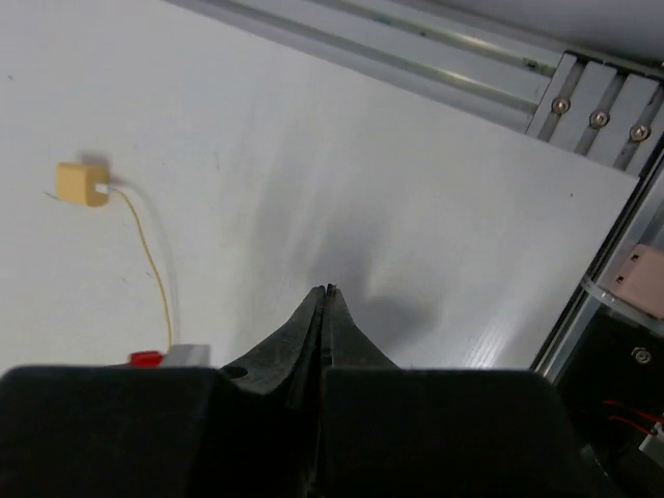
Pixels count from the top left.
Query: Depth estimate for the yellow plug seen at [83, 184], please. [cm] Roughly is fine. Tell me briefly.
Result: Estimated at 41 centimetres.
Query: Depth estimate for point [481, 282], please. [cm] Roughly is fine. Tell me briefly.
Result: Estimated at 33 centimetres.
Query: Depth estimate for point [369, 197], please. [cm] Roughly is fine. Tell me briefly.
Result: Estimated at 35 centimetres.
Query: Depth estimate for point [208, 320], please. [cm] Roughly is fine. Tell me briefly.
Result: Estimated at 42 centimetres.
Query: Depth estimate for point [106, 39], please. [cm] Roughly is fine. Tell me briefly.
Result: Estimated at 41 centimetres.
Query: Depth estimate for point [374, 326], please. [cm] Roughly is fine. Tell me briefly.
Result: Estimated at 37 centimetres.
Query: How far away from the viewer does point [368, 421] sit (cm)? Roughly is fine. Tell me briefly.
Result: 3 centimetres from the camera.
Query: Give me the depth of point [217, 341]. [cm] Roughly is fine. Answer in a sentence.
Result: Point [217, 341] sits about 42 centimetres away.
